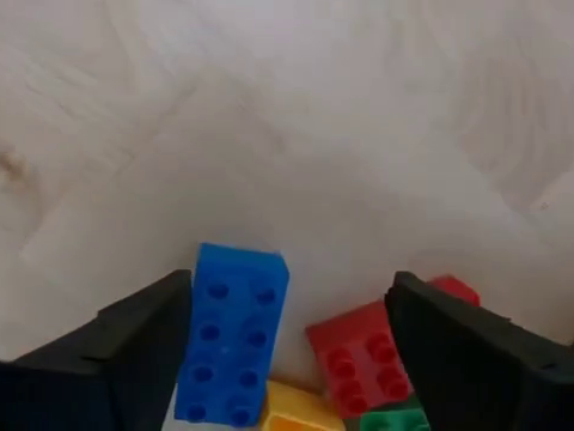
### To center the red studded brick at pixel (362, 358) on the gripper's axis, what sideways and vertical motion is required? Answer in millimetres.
Right by 30 millimetres / down by 43 millimetres.

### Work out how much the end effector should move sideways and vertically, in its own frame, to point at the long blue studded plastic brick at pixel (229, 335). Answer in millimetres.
Left by 20 millimetres / down by 30 millimetres.

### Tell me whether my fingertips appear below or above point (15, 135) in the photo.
Below.

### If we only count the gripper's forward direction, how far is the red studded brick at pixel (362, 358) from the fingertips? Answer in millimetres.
21 millimetres.

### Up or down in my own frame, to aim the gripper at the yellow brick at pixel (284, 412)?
Down.

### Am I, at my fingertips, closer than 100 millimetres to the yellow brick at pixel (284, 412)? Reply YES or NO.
YES.

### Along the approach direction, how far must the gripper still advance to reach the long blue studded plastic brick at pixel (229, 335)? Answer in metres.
0.017 metres.

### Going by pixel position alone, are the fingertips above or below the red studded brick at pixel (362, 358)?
Above.

